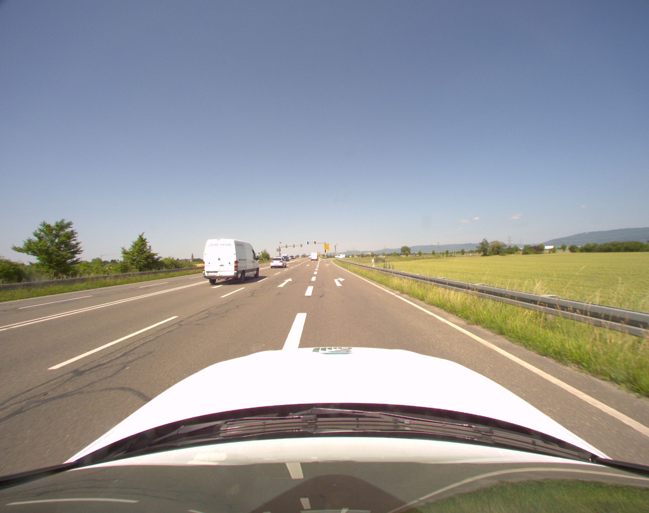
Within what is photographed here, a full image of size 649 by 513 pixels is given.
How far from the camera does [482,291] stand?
6114 mm

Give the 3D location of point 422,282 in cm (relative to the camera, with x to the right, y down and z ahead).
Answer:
(316, 92, 822)

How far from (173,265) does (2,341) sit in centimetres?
3288

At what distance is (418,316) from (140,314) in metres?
7.56

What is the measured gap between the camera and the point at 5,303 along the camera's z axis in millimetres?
11004

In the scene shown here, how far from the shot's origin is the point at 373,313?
644 cm

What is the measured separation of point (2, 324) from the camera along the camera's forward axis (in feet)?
20.1

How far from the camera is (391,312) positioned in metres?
6.49

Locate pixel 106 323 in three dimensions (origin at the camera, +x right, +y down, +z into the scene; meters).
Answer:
(-5.36, 1.63, 5.85)

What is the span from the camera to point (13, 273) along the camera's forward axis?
15358 millimetres

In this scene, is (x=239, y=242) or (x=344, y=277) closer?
(x=239, y=242)

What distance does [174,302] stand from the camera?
8.53 m

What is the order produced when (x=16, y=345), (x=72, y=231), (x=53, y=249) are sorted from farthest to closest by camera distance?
1. (x=72, y=231)
2. (x=53, y=249)
3. (x=16, y=345)

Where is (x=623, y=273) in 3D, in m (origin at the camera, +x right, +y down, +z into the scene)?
(27.70, 1.74, 22.86)

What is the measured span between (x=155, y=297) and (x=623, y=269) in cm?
4387

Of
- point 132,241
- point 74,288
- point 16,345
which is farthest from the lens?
point 132,241

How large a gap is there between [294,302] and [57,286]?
1608 centimetres

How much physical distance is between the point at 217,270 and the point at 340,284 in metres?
6.59

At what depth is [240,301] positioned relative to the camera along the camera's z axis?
8591 mm

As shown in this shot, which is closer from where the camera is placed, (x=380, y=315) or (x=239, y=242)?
(x=380, y=315)

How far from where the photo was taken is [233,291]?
10.9m

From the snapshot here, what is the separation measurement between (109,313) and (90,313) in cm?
59

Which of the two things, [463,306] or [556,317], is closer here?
[556,317]
